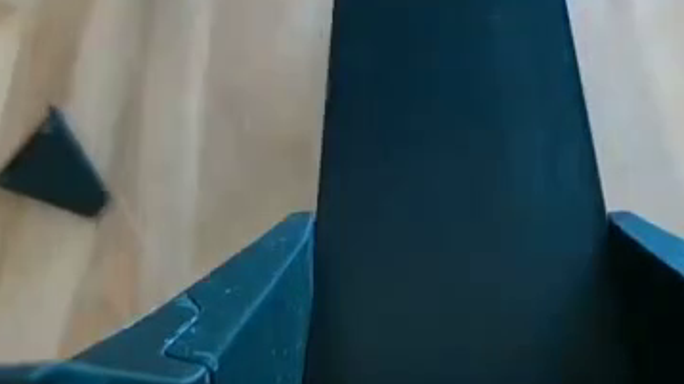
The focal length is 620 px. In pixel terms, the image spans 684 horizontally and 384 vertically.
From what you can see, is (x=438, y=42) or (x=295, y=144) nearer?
(x=438, y=42)

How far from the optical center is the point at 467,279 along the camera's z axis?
0.089 meters

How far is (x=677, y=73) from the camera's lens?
0.218m

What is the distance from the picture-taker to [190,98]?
0.259 meters

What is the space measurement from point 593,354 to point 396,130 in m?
0.046

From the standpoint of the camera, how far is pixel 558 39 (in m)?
0.107

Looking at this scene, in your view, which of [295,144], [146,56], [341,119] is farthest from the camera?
[146,56]

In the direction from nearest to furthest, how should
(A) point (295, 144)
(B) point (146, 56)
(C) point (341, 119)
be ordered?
(C) point (341, 119)
(A) point (295, 144)
(B) point (146, 56)

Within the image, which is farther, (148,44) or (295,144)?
(148,44)

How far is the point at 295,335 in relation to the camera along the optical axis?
8.6 centimetres

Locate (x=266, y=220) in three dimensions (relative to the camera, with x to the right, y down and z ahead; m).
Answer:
(-0.027, 0.010, 0.231)

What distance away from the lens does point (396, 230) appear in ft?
0.310

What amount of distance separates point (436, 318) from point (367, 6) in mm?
63

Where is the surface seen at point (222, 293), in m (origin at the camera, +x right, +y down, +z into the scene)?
(-0.014, 0.012, 0.075)

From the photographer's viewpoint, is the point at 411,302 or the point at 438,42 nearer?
the point at 411,302

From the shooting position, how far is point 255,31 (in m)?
0.265

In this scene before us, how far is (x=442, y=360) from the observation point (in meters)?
0.084

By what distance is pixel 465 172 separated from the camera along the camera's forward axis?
9.7 centimetres

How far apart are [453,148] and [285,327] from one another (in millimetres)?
40

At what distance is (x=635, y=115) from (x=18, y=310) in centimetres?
23.5

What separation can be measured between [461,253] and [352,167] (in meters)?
0.023

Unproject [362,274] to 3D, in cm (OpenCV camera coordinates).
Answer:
(0.3, 1.2, 9.2)

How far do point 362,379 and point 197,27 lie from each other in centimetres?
22.1
